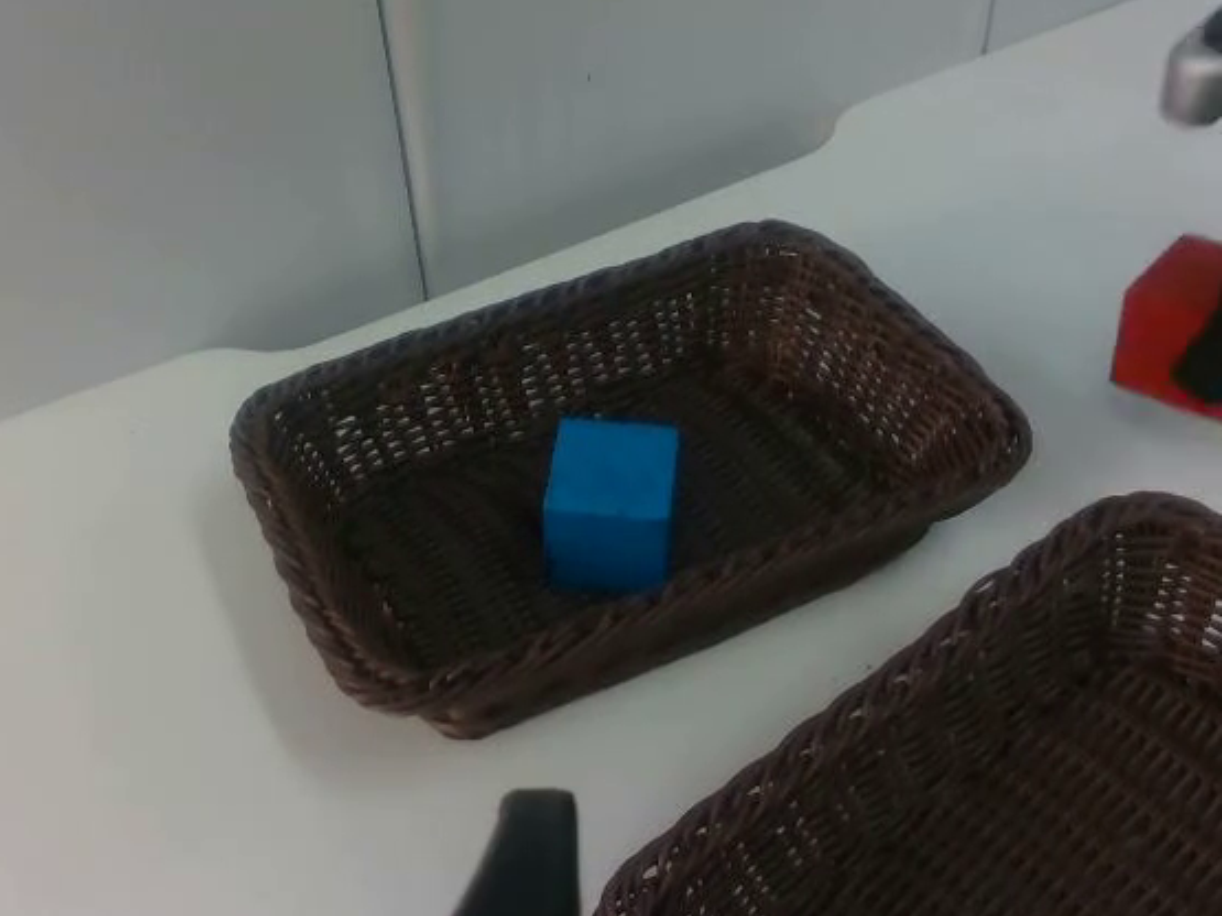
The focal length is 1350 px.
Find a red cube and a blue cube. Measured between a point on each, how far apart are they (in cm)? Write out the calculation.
Red cube: at (1161, 322), depth ≈ 52.8 cm
Blue cube: at (606, 503), depth ≈ 52.0 cm
Offset in the image plane ≈ 22.6 cm
Depth offset = 52.8 − 52.0 = 0.8 cm
Distance = √(offset in the image plane² + depth offset²) = √(22.6² + 0.8²) = 22.6 cm
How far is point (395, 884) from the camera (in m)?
0.488
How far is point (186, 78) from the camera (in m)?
0.615
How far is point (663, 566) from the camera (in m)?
0.537
